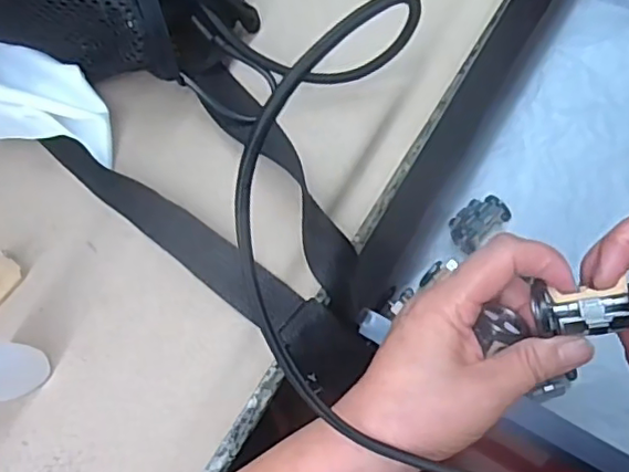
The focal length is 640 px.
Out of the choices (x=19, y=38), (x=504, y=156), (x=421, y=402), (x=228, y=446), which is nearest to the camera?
(x=421, y=402)

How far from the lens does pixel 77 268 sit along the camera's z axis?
0.325 m

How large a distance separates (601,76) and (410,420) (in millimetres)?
462

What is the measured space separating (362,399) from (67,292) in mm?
162

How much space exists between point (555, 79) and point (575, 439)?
1.096 ft

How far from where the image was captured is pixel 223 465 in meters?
0.296

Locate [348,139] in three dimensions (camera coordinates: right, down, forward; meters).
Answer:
(0.016, -0.046, 0.333)

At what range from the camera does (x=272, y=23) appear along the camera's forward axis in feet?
1.156

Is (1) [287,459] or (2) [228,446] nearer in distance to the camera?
(1) [287,459]

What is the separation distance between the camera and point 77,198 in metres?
0.338

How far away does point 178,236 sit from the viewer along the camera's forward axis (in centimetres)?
32.2

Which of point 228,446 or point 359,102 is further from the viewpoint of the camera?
point 359,102

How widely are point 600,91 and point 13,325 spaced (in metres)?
0.526

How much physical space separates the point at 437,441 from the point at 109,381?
0.530 feet

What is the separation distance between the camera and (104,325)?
0.316m

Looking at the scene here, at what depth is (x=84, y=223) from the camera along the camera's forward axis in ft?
1.095

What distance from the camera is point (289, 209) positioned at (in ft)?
1.032

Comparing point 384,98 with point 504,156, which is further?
point 504,156

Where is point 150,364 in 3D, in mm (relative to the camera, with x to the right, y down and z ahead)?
(-82, 65, 309)

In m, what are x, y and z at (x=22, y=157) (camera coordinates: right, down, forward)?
(-0.158, -0.041, 0.348)

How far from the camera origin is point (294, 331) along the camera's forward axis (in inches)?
11.80

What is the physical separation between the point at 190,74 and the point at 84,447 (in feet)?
0.630

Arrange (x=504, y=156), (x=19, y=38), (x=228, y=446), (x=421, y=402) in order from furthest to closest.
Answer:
(x=504, y=156) → (x=19, y=38) → (x=228, y=446) → (x=421, y=402)
